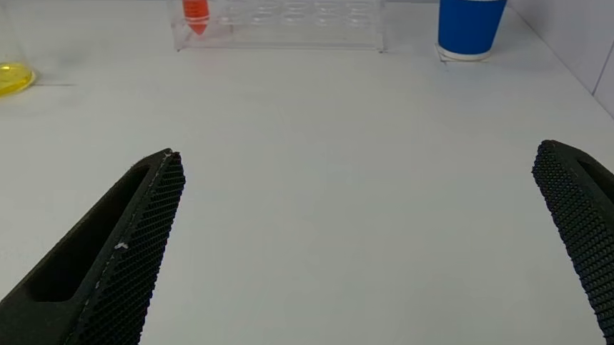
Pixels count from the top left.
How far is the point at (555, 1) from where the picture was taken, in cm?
51.9 cm

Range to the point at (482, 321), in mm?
248 mm

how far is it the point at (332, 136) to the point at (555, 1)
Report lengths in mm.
333 mm

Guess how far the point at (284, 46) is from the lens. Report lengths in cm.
53.9 cm

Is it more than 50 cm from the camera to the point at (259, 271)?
No

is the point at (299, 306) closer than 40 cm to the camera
Yes

